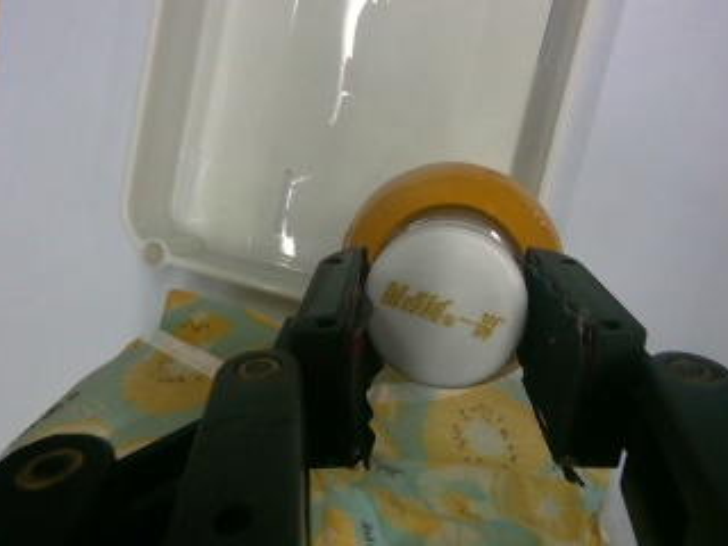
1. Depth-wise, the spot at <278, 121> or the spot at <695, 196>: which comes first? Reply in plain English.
Looks like the spot at <695, 196>.
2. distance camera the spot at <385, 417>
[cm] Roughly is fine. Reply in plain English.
19 cm from the camera.
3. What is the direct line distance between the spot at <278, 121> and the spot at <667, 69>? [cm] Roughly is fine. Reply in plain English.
roughly 20 cm
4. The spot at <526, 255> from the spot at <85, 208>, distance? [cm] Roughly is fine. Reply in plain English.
Roughly 29 cm in a straight line.
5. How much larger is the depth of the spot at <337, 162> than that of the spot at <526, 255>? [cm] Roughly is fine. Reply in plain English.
by 16 cm
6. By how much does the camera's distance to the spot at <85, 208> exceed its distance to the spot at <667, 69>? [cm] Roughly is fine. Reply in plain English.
About 8 cm further away.
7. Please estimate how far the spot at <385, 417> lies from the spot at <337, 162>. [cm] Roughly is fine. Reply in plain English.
Roughly 14 cm.
